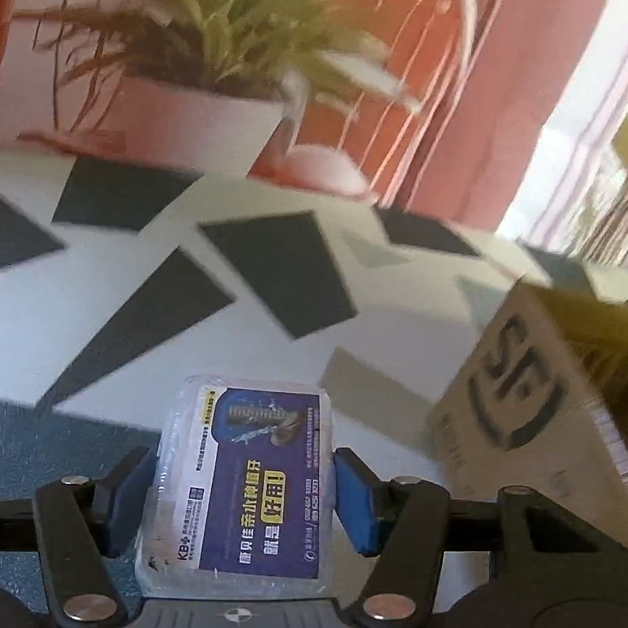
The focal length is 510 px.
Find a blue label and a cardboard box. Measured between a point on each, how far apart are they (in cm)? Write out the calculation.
Blue label: at (262, 526), depth ~ 11.2 cm
Cardboard box: at (572, 385), depth ~ 15.0 cm
Gap across the image ~ 11.4 cm
Depth gap = 15.0 - 11.2 = 3.8 cm
Total distance = sqrt(gap across the image**2 + depth gap**2) = sqrt(11.4**2 + 3.8**2) = 12.0 cm
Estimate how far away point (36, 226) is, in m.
0.310
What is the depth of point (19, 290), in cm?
26.3
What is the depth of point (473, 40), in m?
0.336
